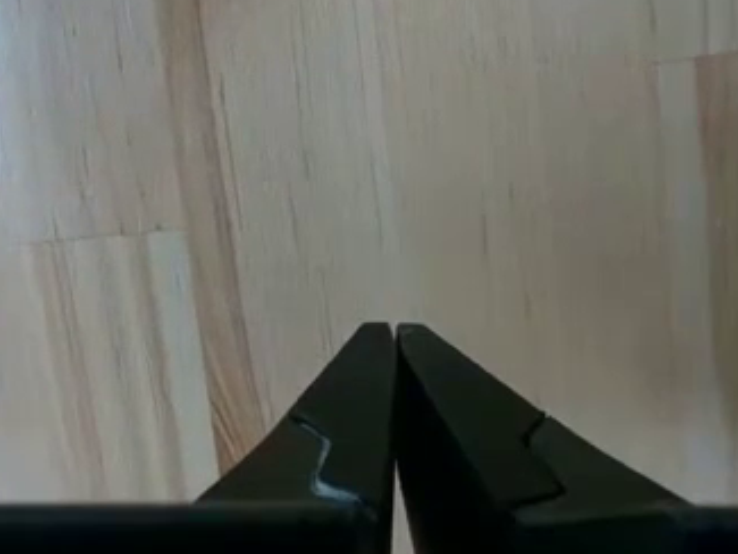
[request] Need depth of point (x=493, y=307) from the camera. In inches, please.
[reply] About 5.1 in from the camera.
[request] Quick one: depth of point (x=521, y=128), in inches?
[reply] Looks like 4.8 in.
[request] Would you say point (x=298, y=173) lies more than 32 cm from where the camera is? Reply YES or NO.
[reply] NO
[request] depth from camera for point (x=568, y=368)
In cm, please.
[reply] 12.8 cm from the camera.
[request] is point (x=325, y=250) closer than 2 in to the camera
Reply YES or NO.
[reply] NO
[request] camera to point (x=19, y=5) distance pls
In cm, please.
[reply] Roughly 14.9 cm.
